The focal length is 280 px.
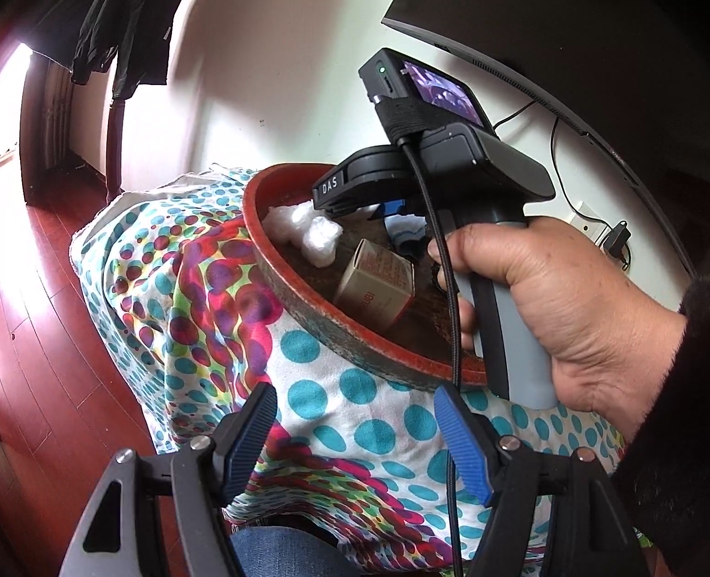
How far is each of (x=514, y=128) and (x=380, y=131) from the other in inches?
11.29

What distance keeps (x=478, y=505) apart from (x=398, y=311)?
6.05 inches

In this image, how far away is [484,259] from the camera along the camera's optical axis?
11.9cm

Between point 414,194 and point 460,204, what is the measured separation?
31mm

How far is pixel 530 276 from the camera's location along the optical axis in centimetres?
10.0

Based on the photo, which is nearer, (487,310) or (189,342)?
(487,310)

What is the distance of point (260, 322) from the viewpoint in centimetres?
17.5

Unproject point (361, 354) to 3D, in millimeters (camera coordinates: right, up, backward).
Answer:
(4, -38, -161)

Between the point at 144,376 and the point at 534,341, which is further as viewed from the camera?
the point at 144,376

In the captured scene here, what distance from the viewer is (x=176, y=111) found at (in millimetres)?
694

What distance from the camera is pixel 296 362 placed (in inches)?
6.46

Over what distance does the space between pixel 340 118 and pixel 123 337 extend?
0.61 meters

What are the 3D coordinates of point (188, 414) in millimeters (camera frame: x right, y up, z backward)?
(-211, -155, -287)

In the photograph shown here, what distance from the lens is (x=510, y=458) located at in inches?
2.42

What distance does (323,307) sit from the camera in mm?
148

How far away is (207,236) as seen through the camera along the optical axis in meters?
0.21

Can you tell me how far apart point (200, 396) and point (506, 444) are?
310 millimetres

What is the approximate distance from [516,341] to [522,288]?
33mm

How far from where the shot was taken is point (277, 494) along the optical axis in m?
0.27

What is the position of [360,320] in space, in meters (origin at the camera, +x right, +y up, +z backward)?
(0.004, -0.022, -0.194)

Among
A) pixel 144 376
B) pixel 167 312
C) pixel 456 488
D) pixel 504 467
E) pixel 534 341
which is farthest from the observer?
pixel 144 376

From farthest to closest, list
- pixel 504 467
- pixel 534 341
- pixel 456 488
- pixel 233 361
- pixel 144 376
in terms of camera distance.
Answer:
1. pixel 144 376
2. pixel 233 361
3. pixel 456 488
4. pixel 534 341
5. pixel 504 467

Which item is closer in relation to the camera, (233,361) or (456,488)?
(456,488)
